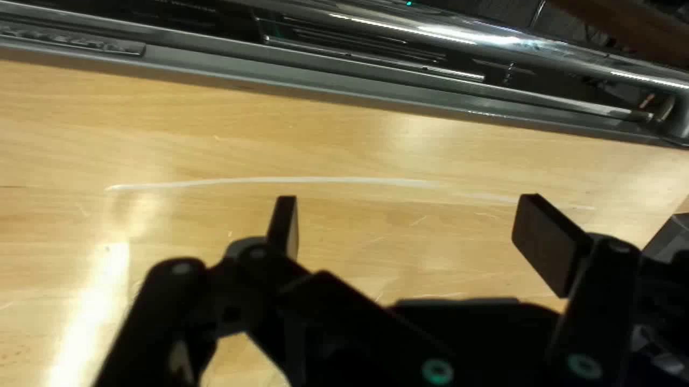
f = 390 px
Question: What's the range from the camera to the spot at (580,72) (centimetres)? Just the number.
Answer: 35

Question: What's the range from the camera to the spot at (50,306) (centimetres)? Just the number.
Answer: 27

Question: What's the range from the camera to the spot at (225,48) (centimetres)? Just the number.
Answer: 24

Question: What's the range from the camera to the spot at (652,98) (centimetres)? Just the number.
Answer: 40

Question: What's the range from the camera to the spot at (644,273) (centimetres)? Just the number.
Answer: 11

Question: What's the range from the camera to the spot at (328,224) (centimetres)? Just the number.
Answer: 30

